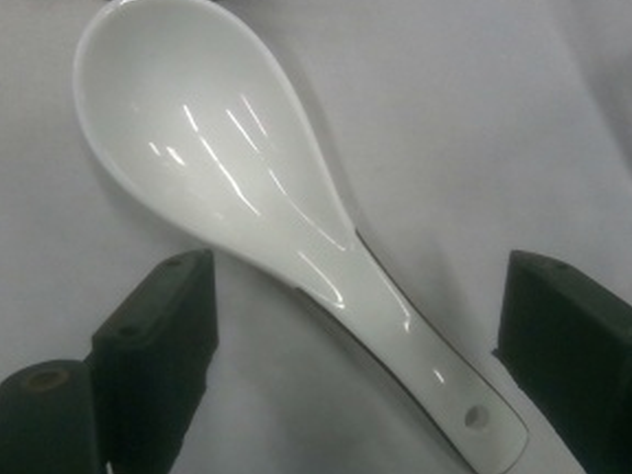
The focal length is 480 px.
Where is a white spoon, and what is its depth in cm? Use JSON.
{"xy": [194, 121], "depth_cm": 10.1}
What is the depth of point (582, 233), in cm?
12.5
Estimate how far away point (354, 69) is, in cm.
12.0
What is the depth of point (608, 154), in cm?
12.7
